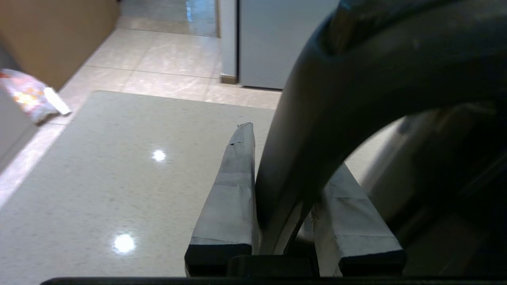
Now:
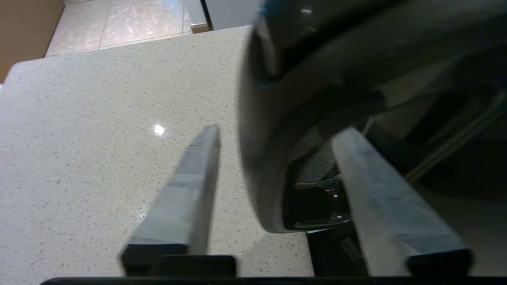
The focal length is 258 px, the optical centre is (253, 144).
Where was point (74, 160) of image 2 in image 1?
[128, 184]
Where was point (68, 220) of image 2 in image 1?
[114, 234]
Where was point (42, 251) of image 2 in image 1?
[89, 255]
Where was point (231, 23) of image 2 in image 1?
[258, 82]
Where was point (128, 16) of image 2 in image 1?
[167, 51]
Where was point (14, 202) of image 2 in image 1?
[72, 207]
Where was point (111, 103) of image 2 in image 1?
[167, 145]
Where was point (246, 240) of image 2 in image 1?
out of view
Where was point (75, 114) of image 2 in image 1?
[135, 146]
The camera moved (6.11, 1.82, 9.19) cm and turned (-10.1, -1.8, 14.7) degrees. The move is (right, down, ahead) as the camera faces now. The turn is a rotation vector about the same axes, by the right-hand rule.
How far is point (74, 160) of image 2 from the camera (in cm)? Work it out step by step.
In image 1: (128, 184)
Lens distortion: small
With the camera's turn undone = (128, 184) rotated by (10.1, 1.8, -14.7) degrees = (148, 167)
Disparity in x = 148 - 74 = 74 px
Pixels from centre = 148 - 253 = -105 px
Depth = (focal length · move right - pixels from centre · move ahead) / disparity = (258 · 6.11 - (-105) · 9.19) / 74 = (1576.38 - (-964.95)) / 74 = 2541.33 / 74 = 34.3 cm
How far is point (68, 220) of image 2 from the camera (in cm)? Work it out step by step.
In image 1: (114, 234)
Lens distortion: small
With the camera's turn undone = (114, 234) rotated by (10.1, 1.8, -14.7) degrees = (151, 214)
Disparity in x = 151 - 68 = 83 px
Pixels from centre = 151 - 253 = -102 px
Depth = (focal length · move right - pixels from centre · move ahead) / disparity = (258 · 6.11 - (-102) · 9.19) / 83 = (1576.38 - (-937.38)) / 83 = 2513.76 / 83 = 30.3 cm
